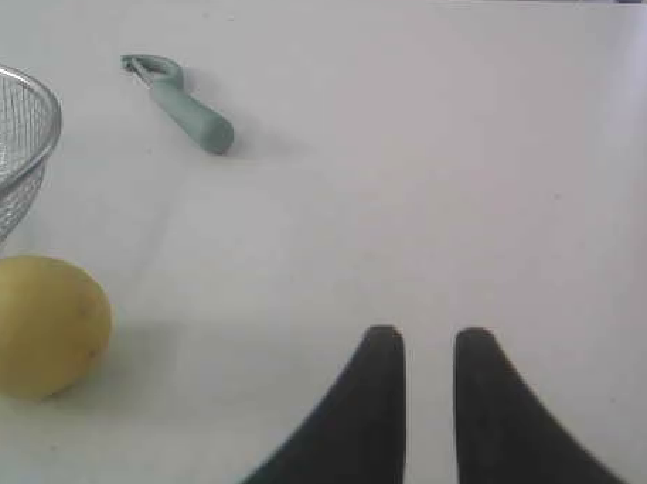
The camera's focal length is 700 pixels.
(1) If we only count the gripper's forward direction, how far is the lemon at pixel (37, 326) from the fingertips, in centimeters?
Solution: 14.6 centimeters
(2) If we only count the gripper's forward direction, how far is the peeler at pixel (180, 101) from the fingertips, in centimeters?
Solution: 37.2 centimeters
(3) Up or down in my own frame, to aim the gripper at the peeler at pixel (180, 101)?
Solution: down
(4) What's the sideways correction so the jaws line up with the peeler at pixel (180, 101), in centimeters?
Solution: 16.2 centimeters to the left
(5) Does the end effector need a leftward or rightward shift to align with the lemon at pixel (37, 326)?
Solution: left
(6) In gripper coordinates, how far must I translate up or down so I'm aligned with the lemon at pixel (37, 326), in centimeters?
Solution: 7.5 centimeters down
